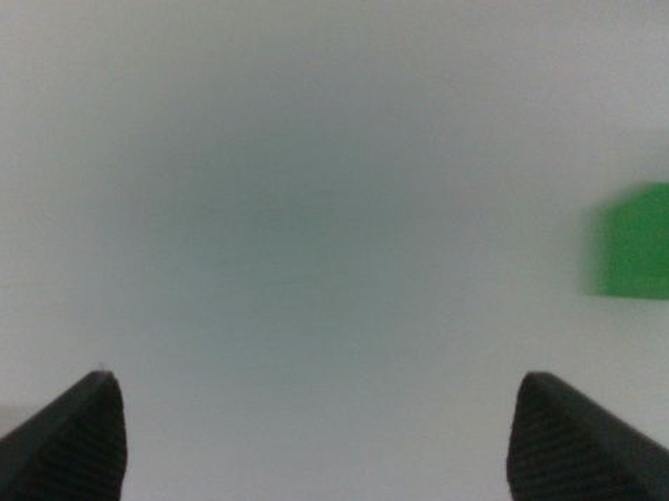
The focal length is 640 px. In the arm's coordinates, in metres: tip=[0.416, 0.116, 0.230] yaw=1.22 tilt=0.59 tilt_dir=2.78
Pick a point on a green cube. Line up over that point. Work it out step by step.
Green cube: at (668, 225)
Where the gripper would land: (290, 411)
Error right in the image ≈ 0.182 m
Error up in the image ≈ 0.089 m
Image right, in the arm's axes = (cos(yaw), sin(yaw)) = (cos(1.22), sin(1.22)) = (0.344, 0.939)
Image up, in the arm's axes = (-sin(yaw), cos(yaw)) = (-0.939, 0.344)
Move = error right * image right + error up * image up = 0.182 * (0.344, 0.939) + 0.089 * (-0.939, 0.344) = (-0.021, 0.202) m
Target = tip + move = (0.416, 0.116) + (-0.021, 0.202) = (0.395, 0.318) m
Distance to move = sqrt((-0.021)^2 + 0.202^2) = 0.203 m
Lined up already (within 0.02 m)? 0.203 >= 0.02, so no
